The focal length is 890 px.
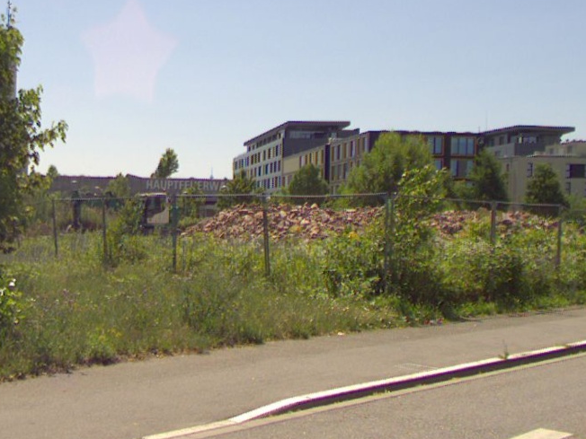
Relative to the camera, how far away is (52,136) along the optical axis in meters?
16.2

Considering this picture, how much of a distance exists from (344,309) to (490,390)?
4332 mm

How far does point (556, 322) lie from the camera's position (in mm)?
15499

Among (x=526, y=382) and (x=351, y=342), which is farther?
(x=351, y=342)

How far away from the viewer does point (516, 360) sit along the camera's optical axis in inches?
449

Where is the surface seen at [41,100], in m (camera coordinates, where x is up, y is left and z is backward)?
(2.19, 4.70, -16.37)

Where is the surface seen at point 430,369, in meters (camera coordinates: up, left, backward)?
(-1.50, -1.35, -9.88)

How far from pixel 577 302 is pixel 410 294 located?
541 centimetres

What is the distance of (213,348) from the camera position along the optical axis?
34.4ft

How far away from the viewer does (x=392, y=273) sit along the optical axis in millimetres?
15271

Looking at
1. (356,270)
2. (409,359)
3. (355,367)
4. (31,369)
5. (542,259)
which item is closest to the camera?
(31,369)

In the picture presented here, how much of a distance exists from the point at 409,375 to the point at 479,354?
1878mm

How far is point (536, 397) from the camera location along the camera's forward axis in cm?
904

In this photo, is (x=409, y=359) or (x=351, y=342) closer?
(x=409, y=359)

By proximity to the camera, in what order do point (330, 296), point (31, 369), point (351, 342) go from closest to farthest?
point (31, 369) → point (351, 342) → point (330, 296)

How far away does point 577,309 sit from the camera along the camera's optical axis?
18.3m

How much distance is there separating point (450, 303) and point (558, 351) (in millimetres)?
4076

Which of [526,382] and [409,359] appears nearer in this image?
[526,382]

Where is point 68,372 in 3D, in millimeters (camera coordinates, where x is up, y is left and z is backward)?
(-1420, 2129, -8356)

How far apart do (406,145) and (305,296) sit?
6034cm

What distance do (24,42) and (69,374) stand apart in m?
10.2

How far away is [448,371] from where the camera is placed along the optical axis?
10.1m

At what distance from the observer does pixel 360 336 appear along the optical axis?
1229 cm
